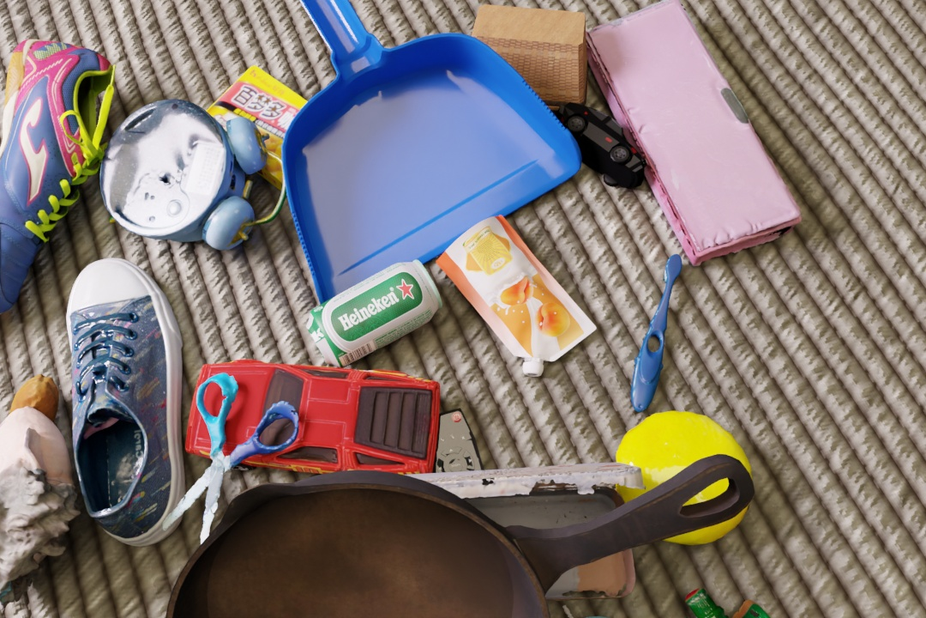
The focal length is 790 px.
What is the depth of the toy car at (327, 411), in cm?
59.0
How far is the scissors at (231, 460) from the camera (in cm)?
55.8
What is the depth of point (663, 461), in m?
0.534
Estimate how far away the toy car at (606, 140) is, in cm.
65.5
